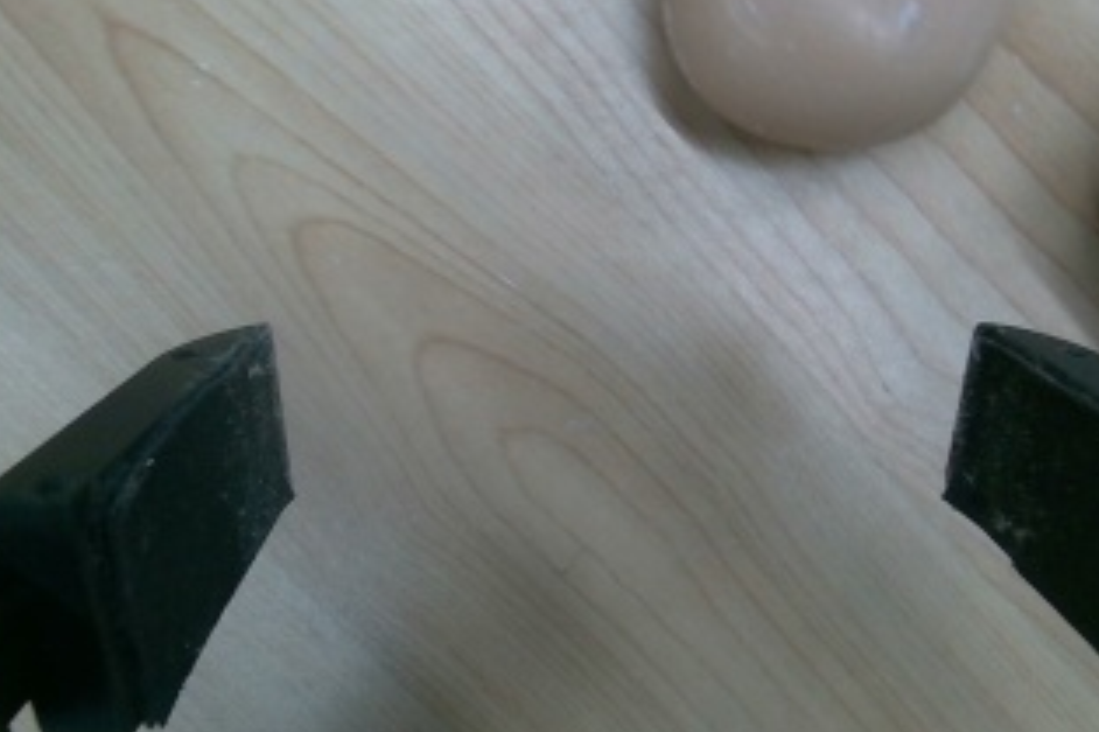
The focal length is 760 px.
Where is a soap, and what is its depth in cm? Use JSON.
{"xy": [831, 12], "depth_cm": 10.9}
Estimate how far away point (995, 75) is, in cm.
13.6
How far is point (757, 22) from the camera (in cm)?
11.2
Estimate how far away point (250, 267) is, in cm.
13.3
